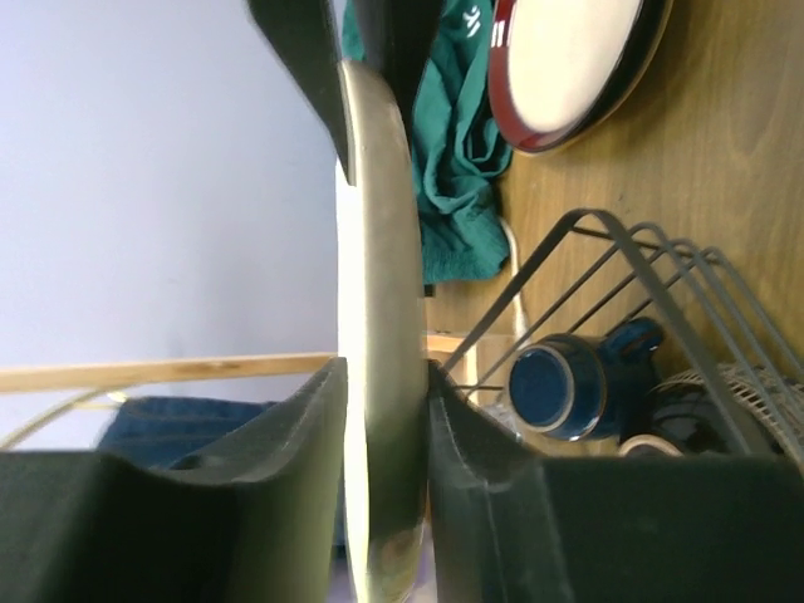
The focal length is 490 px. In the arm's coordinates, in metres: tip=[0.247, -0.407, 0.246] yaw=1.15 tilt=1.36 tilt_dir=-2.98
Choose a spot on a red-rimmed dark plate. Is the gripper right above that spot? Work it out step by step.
Red-rimmed dark plate: at (651, 24)
Going straight down, the gripper lands at: (774, 360)
Offset right in the picture ≈ -0.058 m
Offset up in the picture ≈ 0.196 m
Picture right, in the arm's axes = (cos(yaw), sin(yaw)) = (cos(1.15), sin(1.15)) = (0.408, 0.913)
Picture up, in the arm's axes = (-sin(yaw), cos(yaw)) = (-0.913, 0.408)
Move = offset right × picture right + offset up × picture up = -0.058 × (0.408, 0.913) + 0.196 × (-0.913, 0.408) = (-0.203, 0.027) m
Goal = tip + move = (0.247, -0.407) + (-0.203, 0.027) = (0.044, -0.380) m
Length of the move = √((-0.203)² + 0.027²) = 0.205 m
Lined up (within 0.02 m)? 0.205 ≥ 0.02, so no
